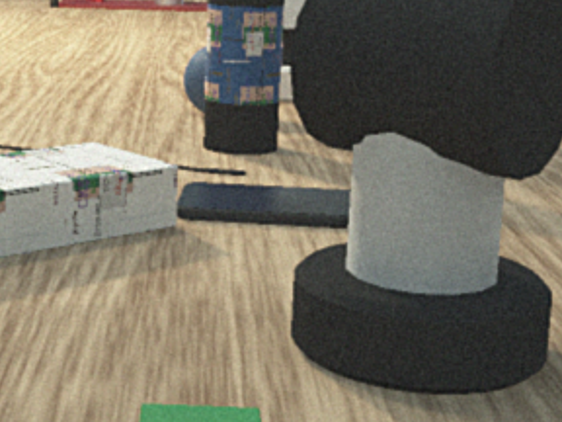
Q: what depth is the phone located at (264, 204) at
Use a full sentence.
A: Seen from the camera, the phone located at (264, 204) lies at a depth of 73.4 cm.
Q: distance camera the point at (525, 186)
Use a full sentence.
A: The depth of the point at (525, 186) is 86.1 cm.
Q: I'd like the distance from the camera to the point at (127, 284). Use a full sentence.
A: The estimated depth of the point at (127, 284) from the camera is 58.9 cm.
